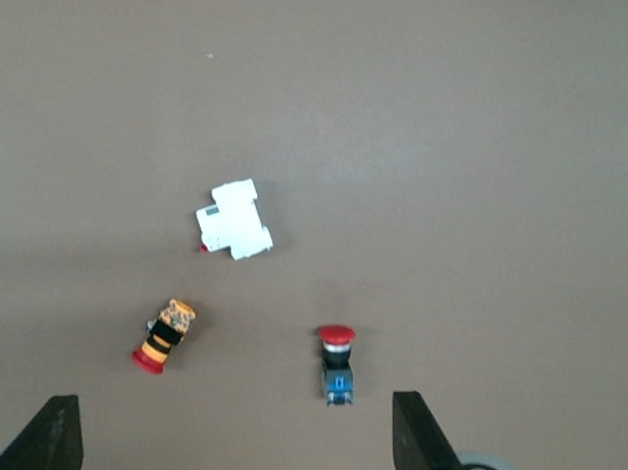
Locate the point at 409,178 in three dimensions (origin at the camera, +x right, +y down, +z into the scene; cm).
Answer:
(10.4, -6.3, 59.0)

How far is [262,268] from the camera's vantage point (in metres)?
0.583

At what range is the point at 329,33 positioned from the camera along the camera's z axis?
56.7 cm

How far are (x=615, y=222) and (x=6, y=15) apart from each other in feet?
2.320

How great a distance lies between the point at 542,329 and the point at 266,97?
40.3cm

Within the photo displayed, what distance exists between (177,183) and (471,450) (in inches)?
17.57

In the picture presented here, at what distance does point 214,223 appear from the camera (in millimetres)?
540

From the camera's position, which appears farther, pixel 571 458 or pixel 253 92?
pixel 571 458

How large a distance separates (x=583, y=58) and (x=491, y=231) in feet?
0.708

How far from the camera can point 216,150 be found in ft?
1.861

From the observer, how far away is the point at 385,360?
60.5cm

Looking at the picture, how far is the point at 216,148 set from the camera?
0.567 m

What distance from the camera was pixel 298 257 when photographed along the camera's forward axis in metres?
0.586

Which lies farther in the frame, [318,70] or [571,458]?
[571,458]

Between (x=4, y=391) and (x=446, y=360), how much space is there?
0.494 metres

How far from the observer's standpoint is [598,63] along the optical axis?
0.597 m

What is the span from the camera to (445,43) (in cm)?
58.0

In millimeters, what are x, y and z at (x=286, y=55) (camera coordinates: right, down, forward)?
(-30, -195, 565)

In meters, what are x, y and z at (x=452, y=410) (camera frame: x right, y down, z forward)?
(0.154, 0.197, 0.618)

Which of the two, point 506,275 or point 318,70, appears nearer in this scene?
point 318,70

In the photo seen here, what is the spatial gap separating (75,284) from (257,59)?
1.042 feet
